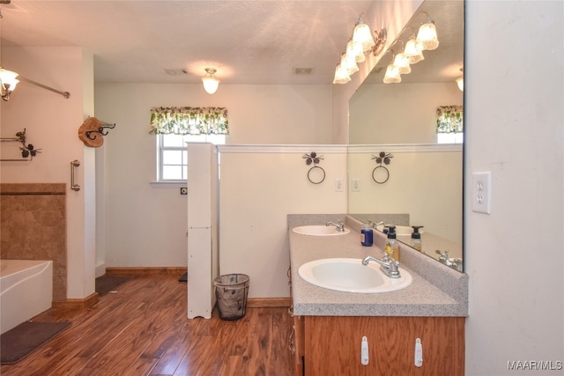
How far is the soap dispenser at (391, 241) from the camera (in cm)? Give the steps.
Opposite edges: (392, 225), (392, 258)
True span ≈ 16.9 cm
Span in pixels = 258 - 225 = 33 px
Focal length ≈ 280 px
Distance from the camera = focal length · true span / span in pixels = 280 · 16.9 / 33 = 143.4 cm
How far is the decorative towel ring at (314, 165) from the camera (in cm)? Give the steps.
Opposite edges: (312, 151), (319, 184)
True span ≈ 32.6 cm
Span in pixels = √((319 - 312)² + (184 - 151)²) = 34 px
Distance from the camera = focal length · true span / span in pixels = 280 · 32.6 / 34 = 268.5 cm
